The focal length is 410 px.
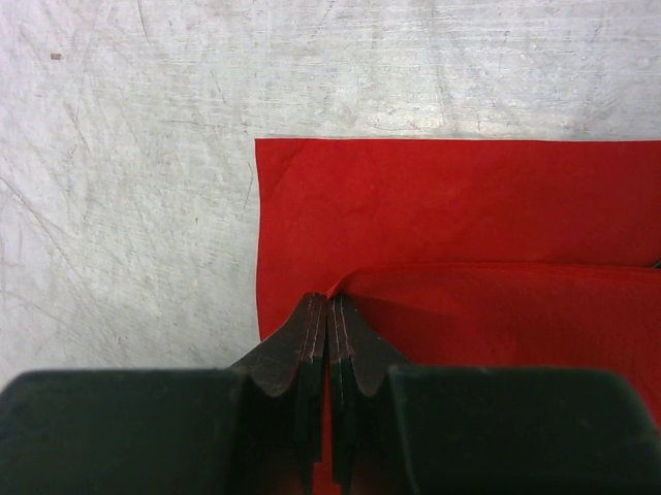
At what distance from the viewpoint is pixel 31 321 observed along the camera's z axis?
30.0 centimetres

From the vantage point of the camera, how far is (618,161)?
112mm

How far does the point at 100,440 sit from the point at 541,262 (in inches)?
4.96

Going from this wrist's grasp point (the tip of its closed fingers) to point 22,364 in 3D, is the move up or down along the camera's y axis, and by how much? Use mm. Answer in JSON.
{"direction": "down", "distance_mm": 75}

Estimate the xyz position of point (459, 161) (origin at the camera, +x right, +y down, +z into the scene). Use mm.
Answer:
(43, -28, 133)

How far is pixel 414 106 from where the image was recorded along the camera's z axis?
13.9cm

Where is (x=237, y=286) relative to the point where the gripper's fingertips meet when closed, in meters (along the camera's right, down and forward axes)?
(-0.040, 0.000, 0.043)

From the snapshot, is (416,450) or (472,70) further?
(472,70)

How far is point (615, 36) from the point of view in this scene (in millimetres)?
110

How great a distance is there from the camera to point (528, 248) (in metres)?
0.13

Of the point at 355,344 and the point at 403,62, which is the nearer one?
the point at 355,344

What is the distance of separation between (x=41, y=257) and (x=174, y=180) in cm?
14.8

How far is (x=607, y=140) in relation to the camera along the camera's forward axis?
4.47 inches

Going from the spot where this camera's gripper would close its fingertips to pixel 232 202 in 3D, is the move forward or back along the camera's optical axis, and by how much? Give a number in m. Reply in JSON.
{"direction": "forward", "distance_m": 0.036}

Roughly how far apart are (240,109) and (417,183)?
8.6 cm

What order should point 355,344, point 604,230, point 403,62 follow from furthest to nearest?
point 403,62 → point 604,230 → point 355,344

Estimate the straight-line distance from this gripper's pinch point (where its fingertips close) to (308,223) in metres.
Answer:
0.03

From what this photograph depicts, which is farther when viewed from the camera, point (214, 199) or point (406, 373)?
point (214, 199)

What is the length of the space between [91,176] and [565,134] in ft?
0.78

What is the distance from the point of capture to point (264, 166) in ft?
0.57

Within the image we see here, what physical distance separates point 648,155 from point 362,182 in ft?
0.28

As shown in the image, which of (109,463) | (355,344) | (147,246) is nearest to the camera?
(109,463)

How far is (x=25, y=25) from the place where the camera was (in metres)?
0.24

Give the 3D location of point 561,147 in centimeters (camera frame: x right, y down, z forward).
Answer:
(6.9, -2.9, 11.9)

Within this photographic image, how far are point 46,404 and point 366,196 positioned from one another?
0.13 m

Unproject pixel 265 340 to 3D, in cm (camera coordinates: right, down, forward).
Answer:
(-1.5, 2.2, 9.6)

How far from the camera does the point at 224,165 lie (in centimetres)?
18.5
